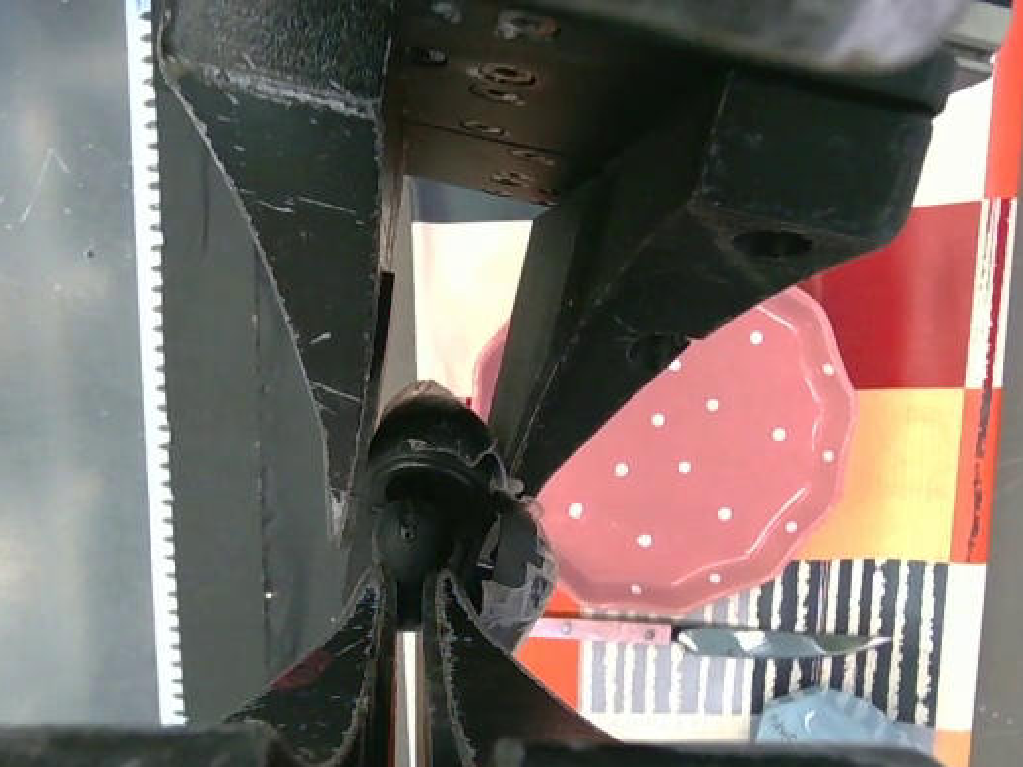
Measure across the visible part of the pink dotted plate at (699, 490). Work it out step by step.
True span ~ 18.0 cm
Edge pixels: (578, 598), (841, 364)
Span in pixels = sqrt((841 - 578)**2 + (598 - 364)**2) = 352 px
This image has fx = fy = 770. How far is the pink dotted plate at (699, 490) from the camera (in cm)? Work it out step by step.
Distance = focal length * true span / span in pixels = 770 * 18.0 / 352 = 39.4 cm
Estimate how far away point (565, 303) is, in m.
0.12
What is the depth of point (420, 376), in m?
0.42
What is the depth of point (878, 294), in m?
0.39
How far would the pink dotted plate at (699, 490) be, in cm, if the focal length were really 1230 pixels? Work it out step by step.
Distance = focal length * true span / span in pixels = 1230 * 18.0 / 352 = 62.9 cm
